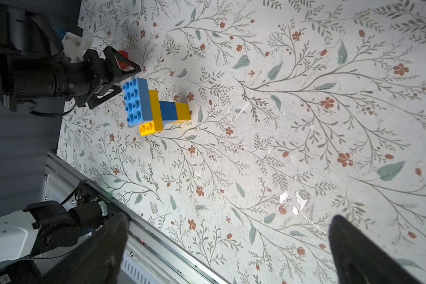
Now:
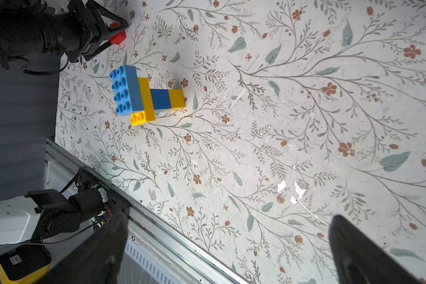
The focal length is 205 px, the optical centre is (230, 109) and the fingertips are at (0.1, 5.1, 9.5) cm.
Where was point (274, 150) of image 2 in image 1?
[276, 161]
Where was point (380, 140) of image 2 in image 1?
[376, 150]
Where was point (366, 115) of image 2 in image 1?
[362, 127]
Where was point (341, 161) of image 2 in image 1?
[340, 171]
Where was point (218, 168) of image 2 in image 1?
[221, 179]
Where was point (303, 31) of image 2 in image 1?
[302, 50]
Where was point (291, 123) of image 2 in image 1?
[292, 134]
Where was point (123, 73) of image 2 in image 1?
[135, 85]
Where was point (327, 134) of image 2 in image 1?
[326, 145]
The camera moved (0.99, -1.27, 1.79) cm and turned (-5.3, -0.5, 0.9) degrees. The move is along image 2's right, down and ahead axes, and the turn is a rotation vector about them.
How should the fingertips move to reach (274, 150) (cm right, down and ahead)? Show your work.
Same point in image 1: (276, 161)
Lens distortion: small
Without the rotation = (276, 161) rotated by (5.3, 0.5, -0.9) degrees = (278, 141)
Shift in y = 141 - 150 = -9 px, too small to triangulate
Depth by eye ≈ 31.1 cm
Right of the camera ≈ 6.7 cm
Down from the camera ≈ 5.8 cm
From the fingertips = (right, down, depth) - fingertips = (6.7, 5.8, 31.1) - (0.1, 5.1, 9.5) = (6.6, 0.7, 21.6) cm
Between the fingers? no
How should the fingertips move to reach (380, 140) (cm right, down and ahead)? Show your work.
Same point in image 1: (376, 150)
Lens distortion: small
Without the rotation = (376, 150) rotated by (5.3, 0.5, -0.9) degrees = (377, 128)
Shift in y = 128 - 140 = -12 px
Pixels from centre = 128 - 109 = 19 px
Depth = (focal length * move down - pixels from centre * move ahead) / shift = (205 * (-1.27) - 19 * 1.79) / (-12) = (-260.35 - 34.01) / (-12) = -294.36 / (-12) = 24.5 cm
Right of the camera ≈ 18.0 cm
Down from the camera ≈ 3.5 cm
From the fingertips = (right, down, depth) - fingertips = (18.0, 3.5, 24.5) - (0.1, 5.1, 9.5) = (17.9, -1.6, 15.0) cm
Between the fingers? no
